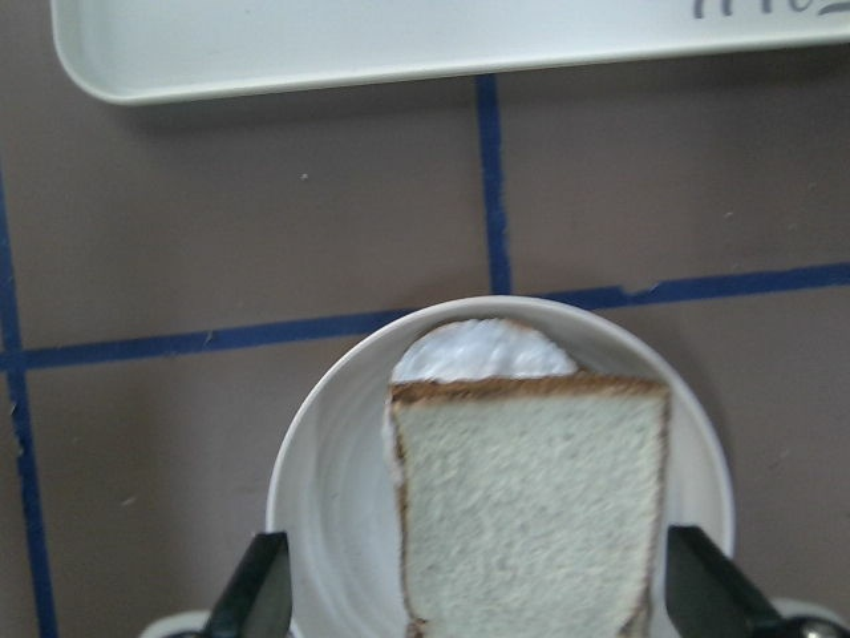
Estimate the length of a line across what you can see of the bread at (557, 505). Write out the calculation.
True size ≈ 10.6 cm
Edges: (399, 505), (662, 505)
Apparent size = 662 − 399 = 263 px
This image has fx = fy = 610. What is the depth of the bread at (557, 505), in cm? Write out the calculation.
Distance from the camera = focal length × true size / apparent size = 610 × 10.6 / 263 = 24.6 cm
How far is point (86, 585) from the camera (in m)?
0.306
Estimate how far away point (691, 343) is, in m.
0.279
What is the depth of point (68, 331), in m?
0.299
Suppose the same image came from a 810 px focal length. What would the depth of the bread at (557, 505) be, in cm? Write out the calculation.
Distance from the camera = focal length × true size / apparent size = 810 × 10.6 / 263 = 32.6 cm
